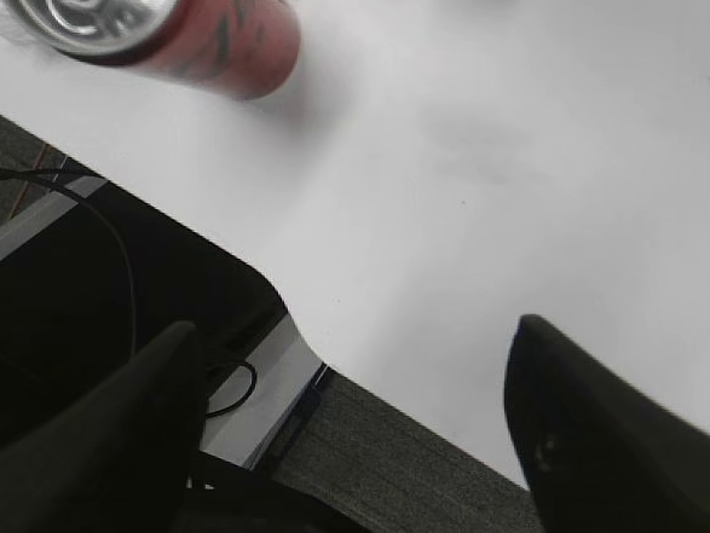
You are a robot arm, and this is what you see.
estimated depth of the surface at (696, 277) (centimeters) = 27.6
camera-to-surface at (573, 109) distance (centimeters) = 27.1
the surface at (4, 294) vs the surface at (362, 76) nearer camera = surface at (362, 76)
which nearer the surface at (70, 53) vs the surface at (444, 268) = surface at (70, 53)
the surface at (322, 491) distance from lens (centimeters) = 119.4
the surface at (696, 277) → the surface at (4, 294) length (centimeters) = 54.2
straight-line distance the surface at (70, 53) to the surface at (322, 491) (centimeters) = 114.0
